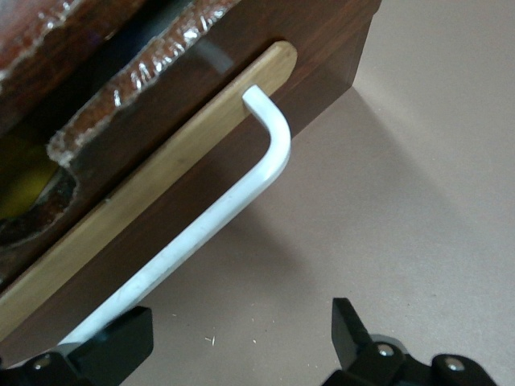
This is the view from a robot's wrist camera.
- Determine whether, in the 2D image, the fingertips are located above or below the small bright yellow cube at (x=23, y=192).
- below
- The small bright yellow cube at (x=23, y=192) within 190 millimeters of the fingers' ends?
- yes
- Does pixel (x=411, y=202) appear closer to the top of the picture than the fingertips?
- yes
